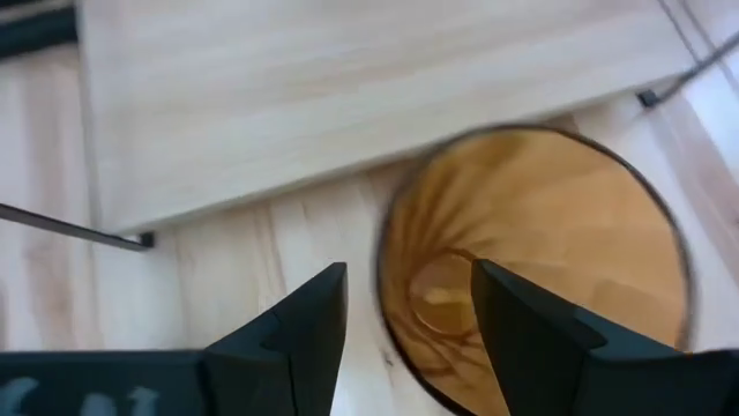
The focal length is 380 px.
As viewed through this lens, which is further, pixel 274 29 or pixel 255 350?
pixel 274 29

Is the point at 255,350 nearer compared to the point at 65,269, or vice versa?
the point at 255,350

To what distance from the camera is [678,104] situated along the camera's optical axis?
0.285 m

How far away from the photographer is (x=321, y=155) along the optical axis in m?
0.238

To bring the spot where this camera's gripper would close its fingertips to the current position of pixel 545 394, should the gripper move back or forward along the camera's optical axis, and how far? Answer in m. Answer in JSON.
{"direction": "back", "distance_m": 0.041}

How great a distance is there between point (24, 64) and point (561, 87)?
43.2 centimetres

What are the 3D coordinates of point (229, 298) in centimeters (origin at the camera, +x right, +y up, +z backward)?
(-10.1, -6.1, -26.2)

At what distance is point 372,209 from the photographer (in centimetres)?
27.4

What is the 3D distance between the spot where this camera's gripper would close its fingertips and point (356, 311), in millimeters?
156

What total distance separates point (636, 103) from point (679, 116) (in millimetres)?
32

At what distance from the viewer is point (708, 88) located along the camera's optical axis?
287mm

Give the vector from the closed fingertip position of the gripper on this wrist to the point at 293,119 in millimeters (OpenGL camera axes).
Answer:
(-62, 80, -136)

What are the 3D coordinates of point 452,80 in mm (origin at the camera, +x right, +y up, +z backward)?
(52, 87, -248)

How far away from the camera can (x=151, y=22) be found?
271mm

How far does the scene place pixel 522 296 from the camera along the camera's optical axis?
7.9 cm

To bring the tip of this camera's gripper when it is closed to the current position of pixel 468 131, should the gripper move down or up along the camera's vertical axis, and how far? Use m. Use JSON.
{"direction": "up", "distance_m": 0.071}

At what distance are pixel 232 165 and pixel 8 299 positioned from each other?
198 millimetres

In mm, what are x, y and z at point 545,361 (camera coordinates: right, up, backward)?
(32, -27, -68)

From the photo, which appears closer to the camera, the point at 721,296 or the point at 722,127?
the point at 721,296

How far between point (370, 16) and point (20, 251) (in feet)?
1.017

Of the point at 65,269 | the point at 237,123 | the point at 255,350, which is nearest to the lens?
the point at 255,350

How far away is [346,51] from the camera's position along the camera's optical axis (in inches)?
10.14

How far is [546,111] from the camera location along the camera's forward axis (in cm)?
24.0

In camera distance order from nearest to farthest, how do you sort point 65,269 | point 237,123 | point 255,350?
point 255,350 < point 237,123 < point 65,269

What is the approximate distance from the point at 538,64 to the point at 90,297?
0.352 metres

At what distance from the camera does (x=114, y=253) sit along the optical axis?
273 mm
